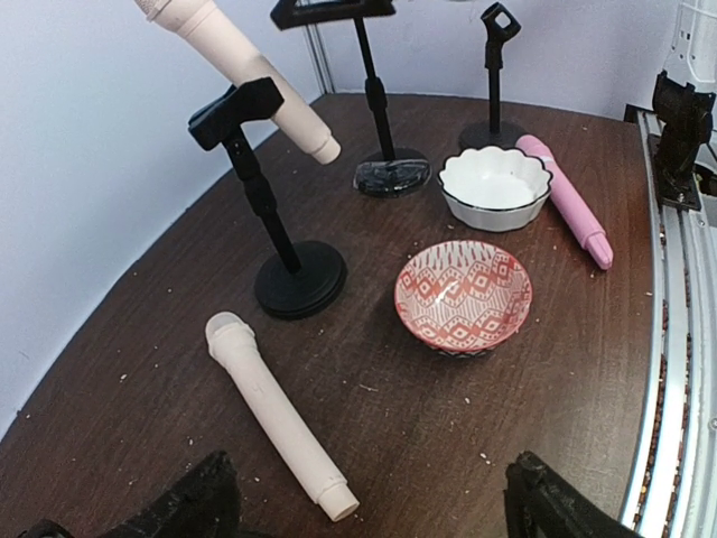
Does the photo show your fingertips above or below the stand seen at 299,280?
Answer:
below
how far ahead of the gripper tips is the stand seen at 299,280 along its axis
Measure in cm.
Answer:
about 31.0 centimetres
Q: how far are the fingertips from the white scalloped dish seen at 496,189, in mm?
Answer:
about 436 millimetres
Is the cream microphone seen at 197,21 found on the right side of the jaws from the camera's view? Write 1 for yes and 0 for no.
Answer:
0
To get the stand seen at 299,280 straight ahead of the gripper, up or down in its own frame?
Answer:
down
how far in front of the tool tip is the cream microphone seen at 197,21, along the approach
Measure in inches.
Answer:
about 7.9 inches
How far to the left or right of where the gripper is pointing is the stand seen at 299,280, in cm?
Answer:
8.0 centimetres left
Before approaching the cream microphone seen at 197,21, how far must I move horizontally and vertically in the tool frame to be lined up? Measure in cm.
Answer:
12.4 centimetres left, then 16.8 centimetres up
